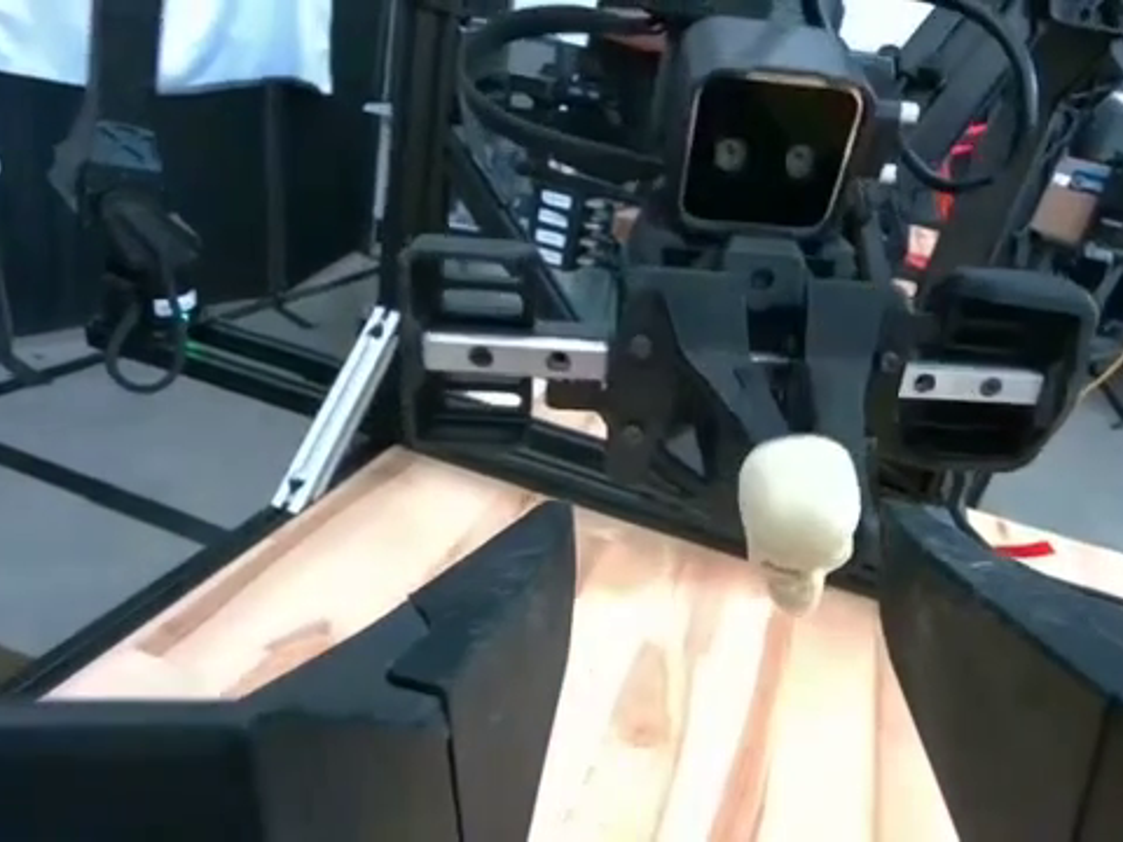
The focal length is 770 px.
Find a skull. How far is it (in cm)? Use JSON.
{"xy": [796, 501], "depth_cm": 13.2}
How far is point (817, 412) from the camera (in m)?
0.164
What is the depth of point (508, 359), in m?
0.200
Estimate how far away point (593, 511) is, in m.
0.562
